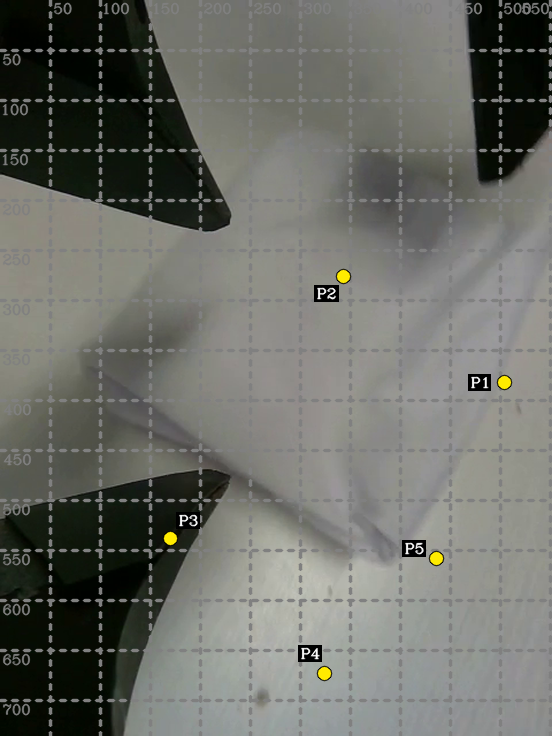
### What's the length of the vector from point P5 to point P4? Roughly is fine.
approx. 78 mm

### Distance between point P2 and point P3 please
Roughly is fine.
approx. 234 mm

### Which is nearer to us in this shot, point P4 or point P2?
point P4

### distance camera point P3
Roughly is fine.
approx. 94 mm

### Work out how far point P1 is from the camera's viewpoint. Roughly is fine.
approx. 271 mm

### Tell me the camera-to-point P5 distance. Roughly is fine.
approx. 230 mm

